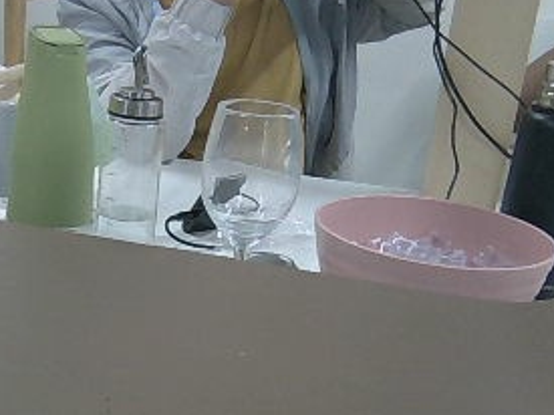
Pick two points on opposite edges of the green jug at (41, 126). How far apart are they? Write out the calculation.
True size: about 5.8 cm
Endpoints: (14, 125), (89, 128)
Size in pixels = sqrt((89 - 14)^2 + (128 - 125)^2) = 75 px
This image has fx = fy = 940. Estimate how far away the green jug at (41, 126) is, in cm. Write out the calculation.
Depth = focal length * true size / size in pixels = 940 * 5.8 / 75 = 72.7 cm
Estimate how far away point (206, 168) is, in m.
0.727
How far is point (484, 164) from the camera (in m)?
1.151
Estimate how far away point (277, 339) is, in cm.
54.0
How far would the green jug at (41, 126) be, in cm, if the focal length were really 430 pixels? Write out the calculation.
Depth = focal length * true size / size in pixels = 430 * 5.8 / 75 = 33.3 cm
